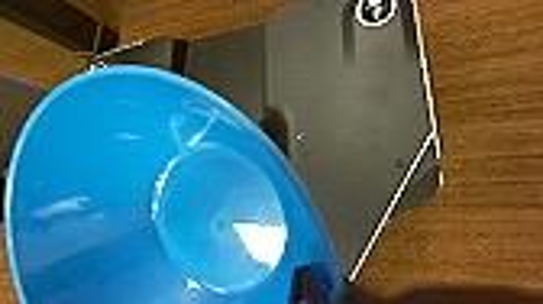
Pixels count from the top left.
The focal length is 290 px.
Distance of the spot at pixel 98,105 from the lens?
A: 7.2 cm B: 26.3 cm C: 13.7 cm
C

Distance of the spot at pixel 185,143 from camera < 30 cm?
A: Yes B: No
A

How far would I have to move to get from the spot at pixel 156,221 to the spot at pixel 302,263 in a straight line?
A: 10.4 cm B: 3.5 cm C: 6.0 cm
A

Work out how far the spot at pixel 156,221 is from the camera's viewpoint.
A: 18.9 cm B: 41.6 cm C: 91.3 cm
A

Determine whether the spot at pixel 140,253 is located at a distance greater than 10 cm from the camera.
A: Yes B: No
A

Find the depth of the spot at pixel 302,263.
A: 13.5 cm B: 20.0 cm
A

